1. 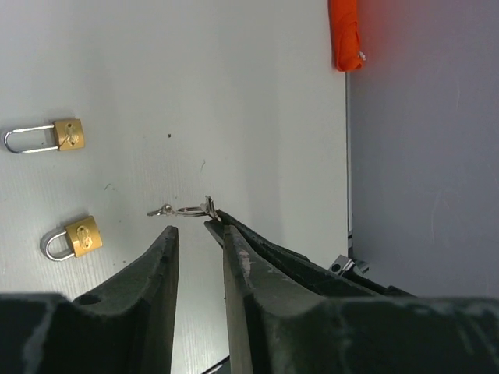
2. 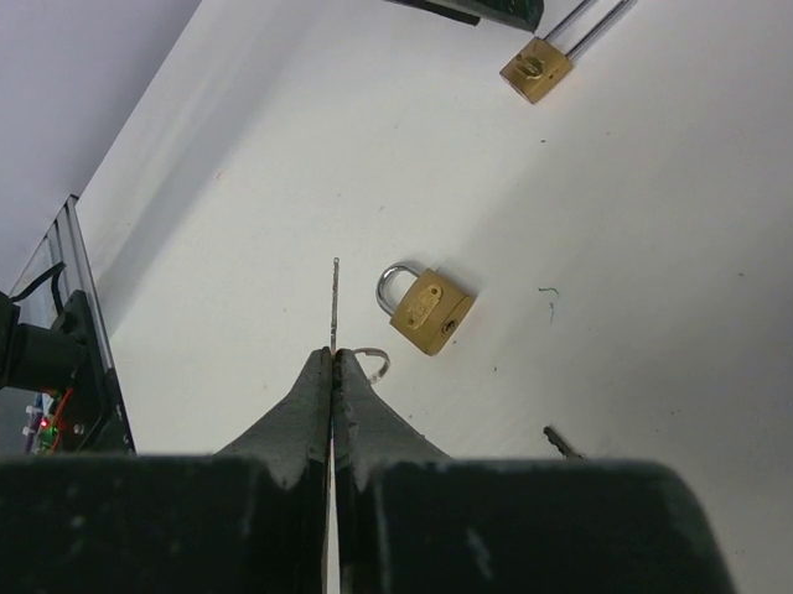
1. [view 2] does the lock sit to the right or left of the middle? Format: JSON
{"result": "right"}
